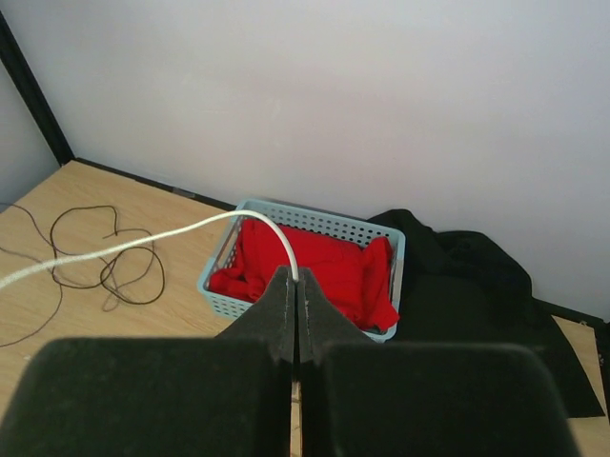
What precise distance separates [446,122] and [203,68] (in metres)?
0.385

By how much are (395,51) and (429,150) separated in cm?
15.2

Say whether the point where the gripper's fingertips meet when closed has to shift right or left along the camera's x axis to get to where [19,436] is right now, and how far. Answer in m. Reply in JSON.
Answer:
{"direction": "left", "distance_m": 0.017}

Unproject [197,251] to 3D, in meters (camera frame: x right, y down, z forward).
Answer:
(-0.205, 0.040, 0.702)

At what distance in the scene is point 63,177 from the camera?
0.821 m

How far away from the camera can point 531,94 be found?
0.451 meters

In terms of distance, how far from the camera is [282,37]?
515 mm

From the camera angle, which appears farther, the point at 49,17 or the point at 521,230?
the point at 49,17

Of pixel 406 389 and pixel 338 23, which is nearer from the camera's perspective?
pixel 406 389

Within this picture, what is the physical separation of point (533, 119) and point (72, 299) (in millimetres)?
743

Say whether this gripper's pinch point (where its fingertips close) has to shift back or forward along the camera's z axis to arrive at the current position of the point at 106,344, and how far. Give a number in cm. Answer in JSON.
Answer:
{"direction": "back", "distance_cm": 11.5}

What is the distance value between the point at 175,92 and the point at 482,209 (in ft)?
1.818

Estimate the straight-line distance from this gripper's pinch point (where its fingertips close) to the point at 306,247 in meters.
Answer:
0.491

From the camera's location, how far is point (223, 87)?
1.996 feet

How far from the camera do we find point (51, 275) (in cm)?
65.3

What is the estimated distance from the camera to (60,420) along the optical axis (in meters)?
0.029

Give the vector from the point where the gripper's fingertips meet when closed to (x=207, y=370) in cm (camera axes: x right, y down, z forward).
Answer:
(-0.4, -0.4, -11.2)

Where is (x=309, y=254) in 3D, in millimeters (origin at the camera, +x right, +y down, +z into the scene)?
(4, 40, 630)

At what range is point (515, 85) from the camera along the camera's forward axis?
0.451m

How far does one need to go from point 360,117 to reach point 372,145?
49 millimetres

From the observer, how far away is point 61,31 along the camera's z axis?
0.650 metres

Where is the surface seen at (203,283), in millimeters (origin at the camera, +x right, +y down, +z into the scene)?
(-155, 78, 559)

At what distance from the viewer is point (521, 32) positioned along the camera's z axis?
412 mm

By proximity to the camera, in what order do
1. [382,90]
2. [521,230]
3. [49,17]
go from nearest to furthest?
[382,90] → [521,230] → [49,17]

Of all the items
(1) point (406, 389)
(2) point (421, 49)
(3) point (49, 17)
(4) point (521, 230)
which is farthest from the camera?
(3) point (49, 17)

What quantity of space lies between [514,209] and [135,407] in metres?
0.638
